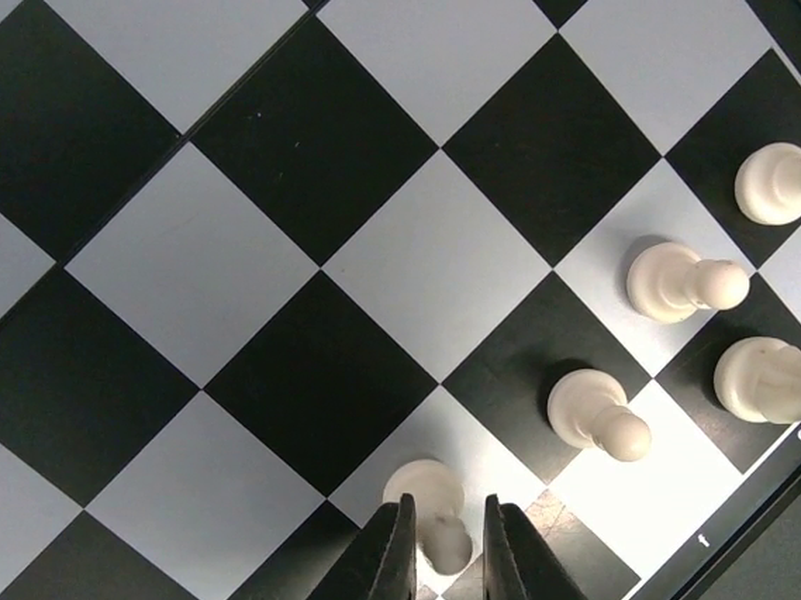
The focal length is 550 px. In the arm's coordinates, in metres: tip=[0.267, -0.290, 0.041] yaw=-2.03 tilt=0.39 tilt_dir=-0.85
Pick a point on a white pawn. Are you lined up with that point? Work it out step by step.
White pawn: pixel (779, 182)
Spot straight below the gripper: (452, 532)
Gap right in the image ≈ 0.064 m
Gap up in the image ≈ 0.063 m
Image right, in the arm's axes = (cos(yaw), sin(yaw)) = (cos(-2.03), sin(-2.03)) = (-0.443, -0.896)
Image up, in the arm's axes = (-sin(yaw), cos(yaw)) = (0.896, -0.443)
Move = gap right × image right + gap up × image up = 0.064 × (-0.443, -0.896) + 0.063 × (0.896, -0.443) = (0.028, -0.085) m
Target = tip + move = (0.267, -0.290) + (0.028, -0.085) = (0.295, -0.375) m
Distance to move = √(0.028² + (-0.085)²) = 0.089 m
Lined up (within 0.02 m)? 0.089 ≥ 0.02, so no
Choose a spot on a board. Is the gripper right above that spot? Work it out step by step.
Board: pixel (316, 240)
Spot straight below the gripper: (452, 532)
Gap right in the image ≈ -0.023 m
Gap up in the image ≈ 0.051 m
Image right, in the arm's axes = (cos(yaw), sin(yaw)) = (cos(-2.03), sin(-2.03)) = (-0.443, -0.896)
Image up, in the arm's axes = (-sin(yaw), cos(yaw)) = (0.896, -0.443)
Move = gap right × image right + gap up × image up = -0.023 × (-0.443, -0.896) + 0.051 × (0.896, -0.443) = (0.056, -0.002) m
Target = tip + move = (0.267, -0.290) + (0.056, -0.002) = (0.323, -0.292) m
Distance to move = √(0.056² + (-0.002)²) = 0.056 m
Lined up (within 0.02 m)? 0.056 ≥ 0.02, so no
